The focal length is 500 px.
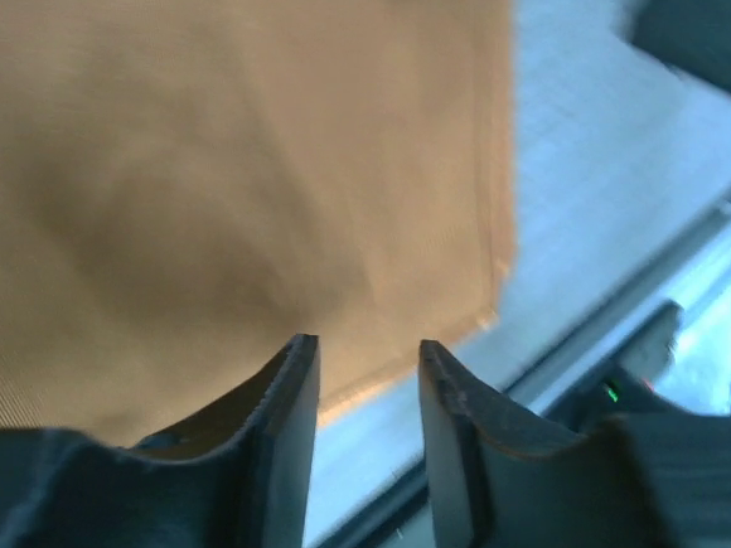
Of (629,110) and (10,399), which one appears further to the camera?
(629,110)

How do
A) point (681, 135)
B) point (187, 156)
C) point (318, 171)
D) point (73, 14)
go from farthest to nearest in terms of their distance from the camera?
point (681, 135) → point (318, 171) → point (187, 156) → point (73, 14)

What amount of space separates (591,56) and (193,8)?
15.6cm

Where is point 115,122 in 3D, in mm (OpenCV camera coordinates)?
(-54, -33, 109)

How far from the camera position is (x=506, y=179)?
19.2cm

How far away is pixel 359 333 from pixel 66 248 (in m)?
0.095

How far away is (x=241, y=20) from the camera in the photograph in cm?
11.6

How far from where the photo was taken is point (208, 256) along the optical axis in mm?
132

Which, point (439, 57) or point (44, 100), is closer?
point (44, 100)

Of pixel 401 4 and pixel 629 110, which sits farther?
pixel 629 110

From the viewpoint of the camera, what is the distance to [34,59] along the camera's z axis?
9.7cm

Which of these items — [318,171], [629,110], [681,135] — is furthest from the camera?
[681,135]

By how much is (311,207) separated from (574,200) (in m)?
0.138

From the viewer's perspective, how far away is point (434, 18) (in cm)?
14.7

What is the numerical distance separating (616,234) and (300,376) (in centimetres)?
21.5

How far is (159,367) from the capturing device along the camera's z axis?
135mm

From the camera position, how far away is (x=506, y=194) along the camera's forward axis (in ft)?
0.640

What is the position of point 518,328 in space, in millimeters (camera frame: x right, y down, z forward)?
(74, 26, 237)

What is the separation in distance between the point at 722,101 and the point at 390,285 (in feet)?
0.802

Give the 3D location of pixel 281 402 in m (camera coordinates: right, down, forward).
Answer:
(-0.016, 0.025, 0.096)

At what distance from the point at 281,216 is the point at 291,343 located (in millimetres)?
36

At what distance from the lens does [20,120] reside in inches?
3.90

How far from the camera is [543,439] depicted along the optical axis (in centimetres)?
7.0
